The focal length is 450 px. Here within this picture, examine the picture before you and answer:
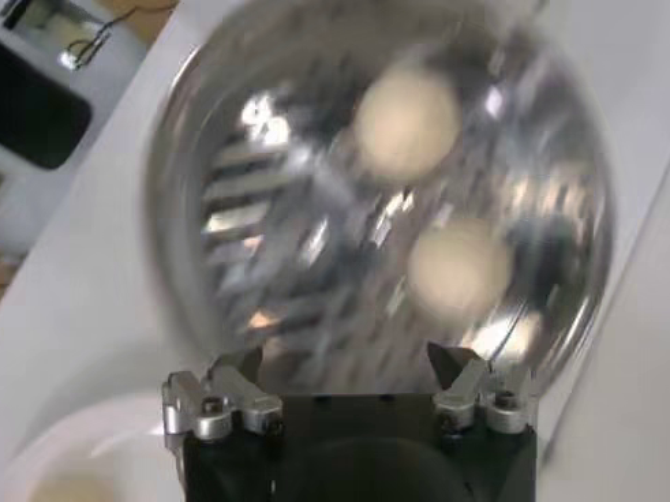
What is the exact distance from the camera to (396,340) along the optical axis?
34.2cm

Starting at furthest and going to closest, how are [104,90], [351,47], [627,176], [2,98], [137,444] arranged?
[104,90] > [2,98] > [627,176] > [137,444] > [351,47]

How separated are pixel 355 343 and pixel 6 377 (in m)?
0.355

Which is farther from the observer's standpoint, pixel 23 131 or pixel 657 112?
pixel 23 131

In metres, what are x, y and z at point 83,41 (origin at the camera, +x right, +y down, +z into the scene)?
(-0.579, -0.482, 1.033)

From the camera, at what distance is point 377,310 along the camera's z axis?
341 mm

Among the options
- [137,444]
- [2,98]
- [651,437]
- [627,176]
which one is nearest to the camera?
[137,444]

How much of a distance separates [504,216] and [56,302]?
16.89 inches

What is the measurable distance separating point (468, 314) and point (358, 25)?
0.231 meters

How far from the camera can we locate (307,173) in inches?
13.37

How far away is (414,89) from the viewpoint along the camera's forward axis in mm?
306

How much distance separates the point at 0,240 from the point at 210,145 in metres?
0.838

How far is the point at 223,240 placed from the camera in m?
0.326

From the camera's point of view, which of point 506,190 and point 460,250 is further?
point 506,190

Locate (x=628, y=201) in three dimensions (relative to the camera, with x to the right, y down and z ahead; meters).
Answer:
(0.361, -0.061, 0.550)

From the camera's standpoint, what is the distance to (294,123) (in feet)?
1.116

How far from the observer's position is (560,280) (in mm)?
328

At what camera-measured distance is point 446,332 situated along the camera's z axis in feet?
1.141

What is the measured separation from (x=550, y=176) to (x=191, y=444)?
0.314 m

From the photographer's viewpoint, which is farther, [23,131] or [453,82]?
[23,131]

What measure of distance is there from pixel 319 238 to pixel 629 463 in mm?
437

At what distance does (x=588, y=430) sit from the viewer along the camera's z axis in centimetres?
49.0

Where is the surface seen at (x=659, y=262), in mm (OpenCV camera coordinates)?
(387, 14, 532)
